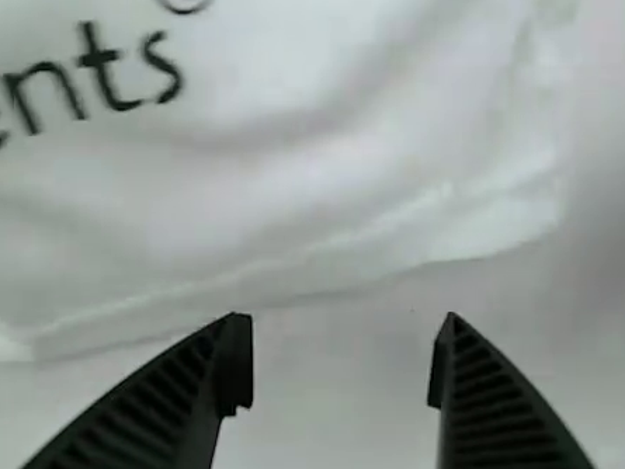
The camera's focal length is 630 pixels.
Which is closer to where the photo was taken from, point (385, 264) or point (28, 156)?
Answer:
Point (28, 156).
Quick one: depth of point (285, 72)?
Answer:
Around 15.8 cm.
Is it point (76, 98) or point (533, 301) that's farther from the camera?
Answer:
Point (533, 301).
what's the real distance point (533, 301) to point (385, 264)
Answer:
Around 4.7 cm.
